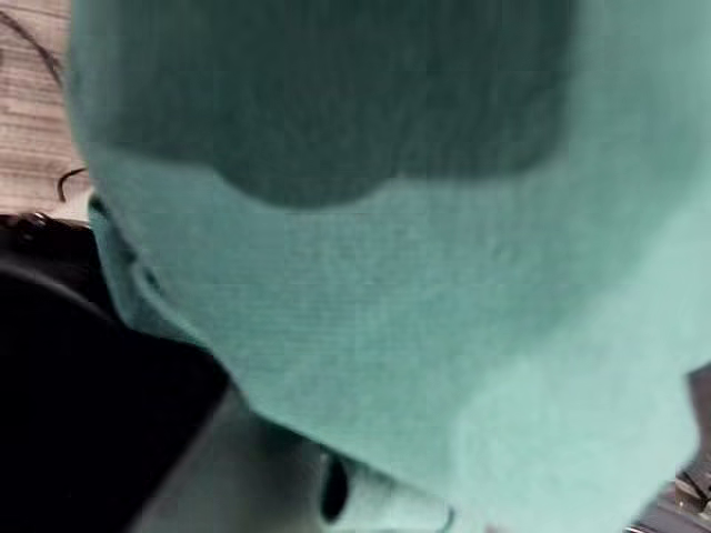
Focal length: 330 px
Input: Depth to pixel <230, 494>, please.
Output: 62 millimeters
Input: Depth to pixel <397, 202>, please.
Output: 54 millimeters
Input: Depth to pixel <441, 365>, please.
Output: 63 millimeters
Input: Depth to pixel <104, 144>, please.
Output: 54 millimeters
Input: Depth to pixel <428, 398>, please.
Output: 65 millimeters
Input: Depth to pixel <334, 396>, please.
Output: 67 millimeters
